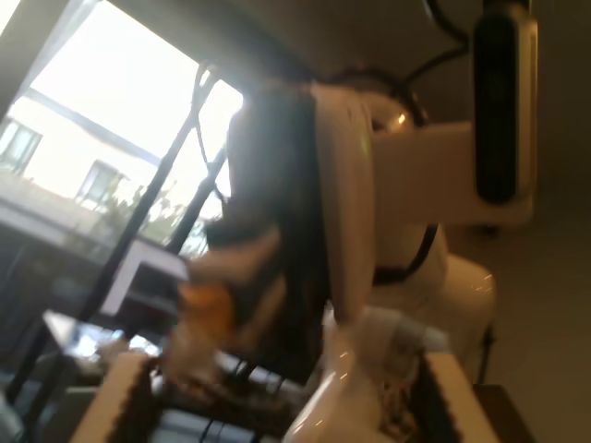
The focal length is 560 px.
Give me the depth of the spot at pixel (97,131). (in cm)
330.7 centimeters.
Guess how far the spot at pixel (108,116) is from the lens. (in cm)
333.1 centimeters.
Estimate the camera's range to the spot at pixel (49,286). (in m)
3.012 meters.
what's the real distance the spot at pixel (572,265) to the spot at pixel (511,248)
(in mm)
351 millimeters.
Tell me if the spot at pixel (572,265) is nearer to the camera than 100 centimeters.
No.
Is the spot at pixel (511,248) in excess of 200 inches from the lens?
No.
